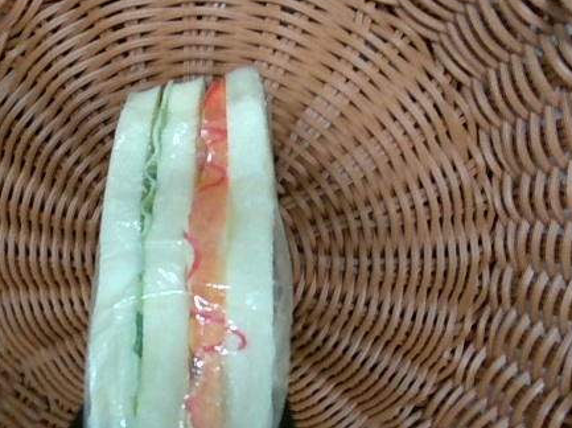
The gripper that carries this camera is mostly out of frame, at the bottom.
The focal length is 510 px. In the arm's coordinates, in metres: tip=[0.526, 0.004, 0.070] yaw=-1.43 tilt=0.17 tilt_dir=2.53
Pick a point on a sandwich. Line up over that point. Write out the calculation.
Sandwich: pixel (188, 321)
Where the gripper would land: (191, 411)
Offset right in the image ≈ 0.006 m
Offset up in the image ≈ 0.044 m
Image right, in the arm's axes = (cos(yaw), sin(yaw)) = (cos(-1.43), sin(-1.43)) = (0.140, -0.990)
Image up, in the arm's axes = (-sin(yaw), cos(yaw)) = (0.990, 0.140)
Move = offset right × image right + offset up × image up = 0.006 × (0.140, -0.990) + 0.044 × (0.990, 0.140) = (0.044, 0.000) m
Target = tip + move = (0.526, 0.004) + (0.044, 0.000) = (0.570, 0.004) m
Distance to move = √(0.044² + 0.000²) = 0.044 m
Lined up before the move (within 0.02 m)? 0.044 ≥ 0.02, so no
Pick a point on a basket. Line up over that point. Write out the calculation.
Basket: pixel (464, 255)
Where the gripper would land: (191, 411)
Offset right in the image ≈ 0.097 m
Offset up in the image ≈ 0.037 m
Image right, in the arm's axes = (cos(yaw), sin(yaw)) = (cos(-1.43), sin(-1.43)) = (0.140, -0.990)
Image up, in the arm's axes = (-sin(yaw), cos(yaw)) = (0.990, 0.140)
Move = offset right × image right + offset up × image up = 0.097 × (0.140, -0.990) + 0.037 × (0.990, 0.140) = (0.050, -0.091) m
Target = tip + move = (0.526, 0.004) + (0.050, -0.091) = (0.576, -0.087) m
Distance to move = √(0.050² + (-0.091)²) = 0.104 m
Lined up before the move (within 0.02 m)? 0.104 ≥ 0.02, so no
